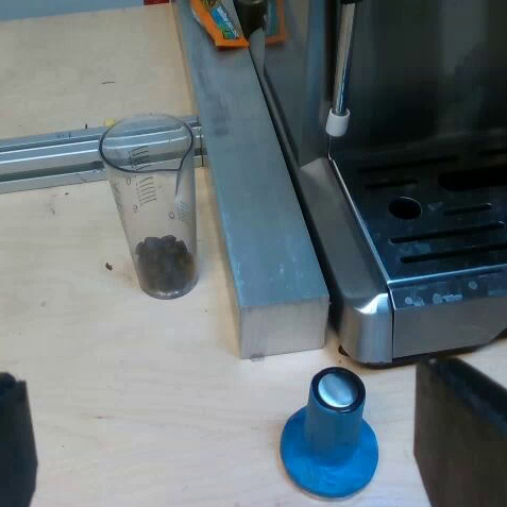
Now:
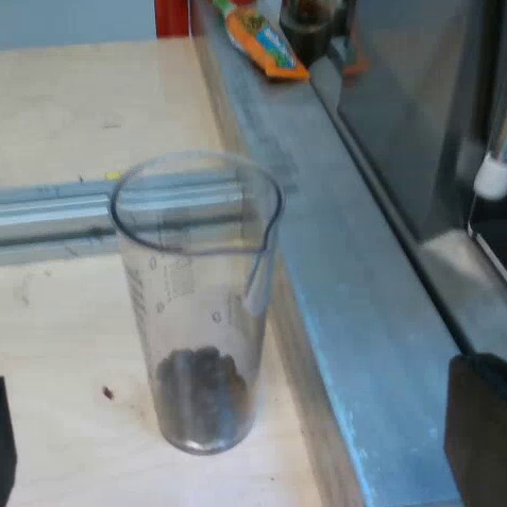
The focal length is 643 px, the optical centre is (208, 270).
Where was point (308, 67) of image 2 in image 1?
[248, 37]
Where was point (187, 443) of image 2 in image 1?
[156, 292]
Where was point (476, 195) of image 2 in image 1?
[329, 134]
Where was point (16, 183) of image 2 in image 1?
[39, 129]
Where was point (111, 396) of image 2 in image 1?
[110, 269]
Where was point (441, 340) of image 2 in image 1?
[298, 224]
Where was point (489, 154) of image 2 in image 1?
[331, 109]
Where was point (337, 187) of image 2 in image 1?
[254, 130]
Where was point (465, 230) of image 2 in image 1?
[327, 157]
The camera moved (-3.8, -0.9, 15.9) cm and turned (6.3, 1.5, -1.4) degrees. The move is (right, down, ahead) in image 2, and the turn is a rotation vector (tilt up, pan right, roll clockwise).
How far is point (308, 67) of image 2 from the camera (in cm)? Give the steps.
Match in image 1: (248, 37)
Lens distortion: small
Corrected for the turn = (248, 37) rotated by (-6.3, -1.5, 1.4) degrees = (235, 115)
Shift in x = 235 - 308 = -73 px
Pixels from centre = 235 - 208 = 27 px
Depth = (focal length * move right - pixels from centre * move ahead) / shift = (643 * (-3.8) - 27 * 15.9) / (-73) = (-2443.4 - 429.3) / (-73) = -2872.7 / (-73) = 39.4 cm
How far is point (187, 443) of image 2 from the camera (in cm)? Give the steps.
Match in image 1: (156, 292)
Lens distortion: small
Corrected for the turn = (156, 292) rotated by (-6.3, -1.5, 1.4) degrees = (137, 362)
Shift in y = 362 - 443 = -81 px
Pixels from centre = 362 - 270 = 92 px
Depth = (focal length * move down - pixels from centre * move ahead) / shift = (643 * (-0.9) - 92 * 15.9) / (-81) = (-578.7 - 1462.8) / (-81) = -2041.5 / (-81) = 25.2 cm
